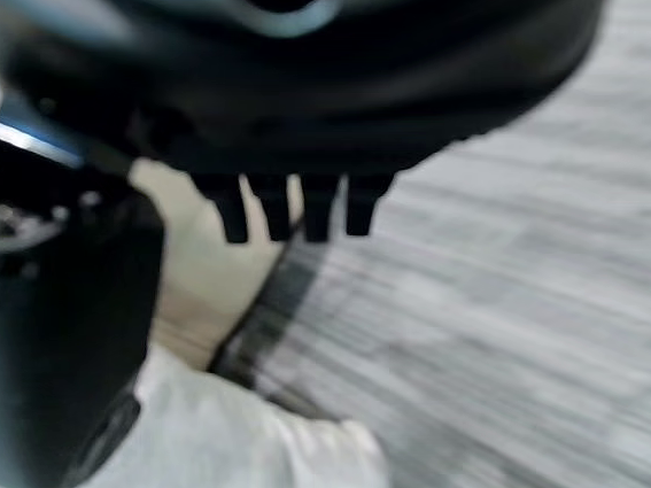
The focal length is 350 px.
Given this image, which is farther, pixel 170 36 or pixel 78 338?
pixel 78 338

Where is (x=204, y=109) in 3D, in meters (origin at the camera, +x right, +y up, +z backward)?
(-0.020, 0.022, -0.057)

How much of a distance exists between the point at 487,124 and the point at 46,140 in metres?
0.082

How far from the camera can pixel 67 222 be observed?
6.0 cm

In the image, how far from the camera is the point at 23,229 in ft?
0.191

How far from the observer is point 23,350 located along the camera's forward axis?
0.208 ft

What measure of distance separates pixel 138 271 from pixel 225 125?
41 millimetres

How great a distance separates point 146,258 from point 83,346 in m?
0.022

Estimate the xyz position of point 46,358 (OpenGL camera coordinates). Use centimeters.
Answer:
(-5.6, -2.3, -6.7)

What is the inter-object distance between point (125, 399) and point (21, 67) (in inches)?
3.25

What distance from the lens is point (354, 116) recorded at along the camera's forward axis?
60 millimetres

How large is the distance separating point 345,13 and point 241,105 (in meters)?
0.021

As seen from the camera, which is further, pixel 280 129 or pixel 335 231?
pixel 335 231

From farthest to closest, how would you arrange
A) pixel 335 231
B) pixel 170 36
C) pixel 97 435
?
pixel 335 231 > pixel 97 435 > pixel 170 36

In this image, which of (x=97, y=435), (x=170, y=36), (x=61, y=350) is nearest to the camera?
(x=170, y=36)

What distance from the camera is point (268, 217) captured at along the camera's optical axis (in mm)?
126

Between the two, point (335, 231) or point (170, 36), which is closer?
point (170, 36)

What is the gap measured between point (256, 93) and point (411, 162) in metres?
0.042

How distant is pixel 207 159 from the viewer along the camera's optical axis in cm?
7.4

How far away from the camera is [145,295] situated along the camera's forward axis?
0.275ft

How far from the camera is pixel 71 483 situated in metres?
0.094

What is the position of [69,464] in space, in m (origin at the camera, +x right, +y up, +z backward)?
(-0.067, -0.058, -0.088)

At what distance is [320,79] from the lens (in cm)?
5.1
